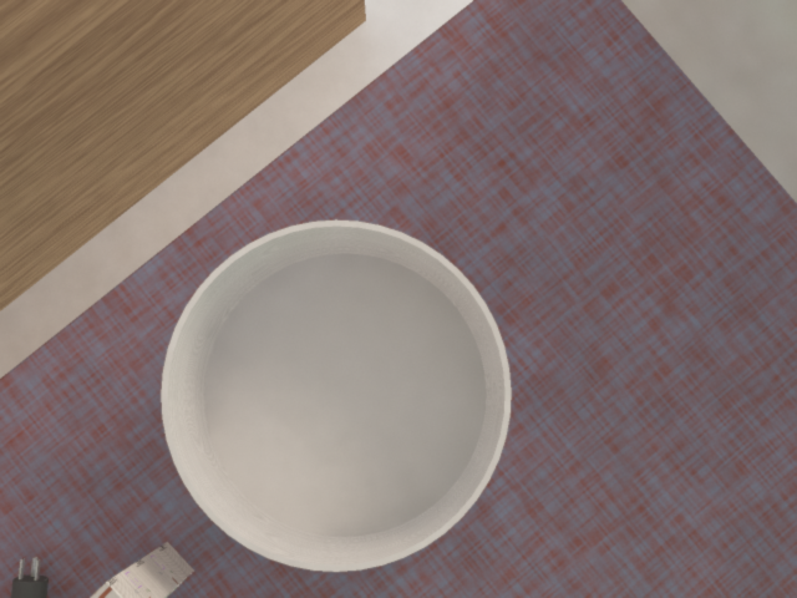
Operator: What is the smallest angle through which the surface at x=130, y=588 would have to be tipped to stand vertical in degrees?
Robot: 0 degrees.
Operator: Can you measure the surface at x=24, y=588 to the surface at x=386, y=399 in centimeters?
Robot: 32.3 cm.
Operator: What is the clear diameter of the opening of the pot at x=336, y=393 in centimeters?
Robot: 23.5 cm.
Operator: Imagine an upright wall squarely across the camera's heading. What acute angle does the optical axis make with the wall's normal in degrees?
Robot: 85 degrees.
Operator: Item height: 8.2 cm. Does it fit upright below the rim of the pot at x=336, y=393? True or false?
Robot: True.
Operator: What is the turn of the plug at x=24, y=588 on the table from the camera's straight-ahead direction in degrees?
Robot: 1 degree.
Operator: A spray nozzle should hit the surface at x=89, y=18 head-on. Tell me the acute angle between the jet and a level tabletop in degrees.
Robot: 0 degrees.
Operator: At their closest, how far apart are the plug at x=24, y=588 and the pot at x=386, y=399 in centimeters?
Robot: 15.7 cm.
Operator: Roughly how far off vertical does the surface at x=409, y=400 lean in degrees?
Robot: 90 degrees.
